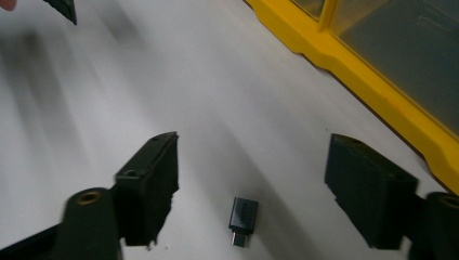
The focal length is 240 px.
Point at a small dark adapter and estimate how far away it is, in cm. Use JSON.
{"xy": [244, 206], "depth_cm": 13.9}
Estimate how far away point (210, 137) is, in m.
0.17
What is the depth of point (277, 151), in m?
0.16
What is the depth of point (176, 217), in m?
0.15
